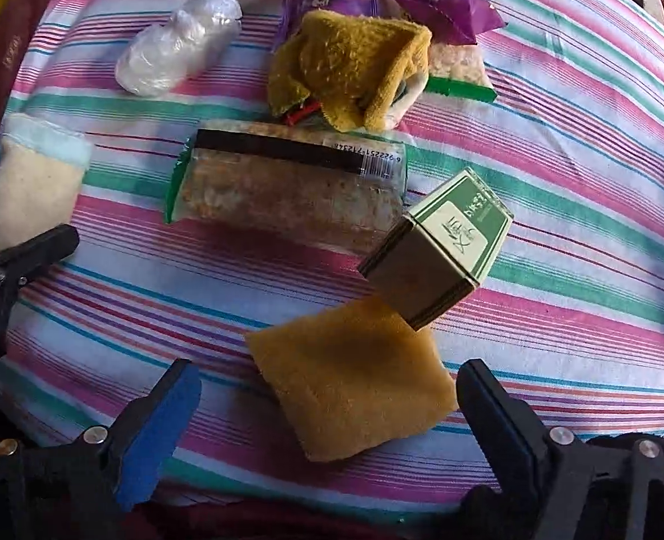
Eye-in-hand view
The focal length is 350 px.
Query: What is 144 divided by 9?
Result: 144 divided by 9 is 16.
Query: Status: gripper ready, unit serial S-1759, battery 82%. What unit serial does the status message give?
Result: S-1759
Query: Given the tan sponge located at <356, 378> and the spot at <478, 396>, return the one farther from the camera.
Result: the tan sponge located at <356, 378>
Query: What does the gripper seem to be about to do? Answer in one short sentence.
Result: It seems to be about to pick up the flat tan square lying between its jaws.
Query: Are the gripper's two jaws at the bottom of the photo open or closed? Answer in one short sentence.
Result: The gripper is open, with its jaws spread apart.
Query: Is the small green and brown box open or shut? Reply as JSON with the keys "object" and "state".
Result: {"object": "small green and brown box", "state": "shut"}
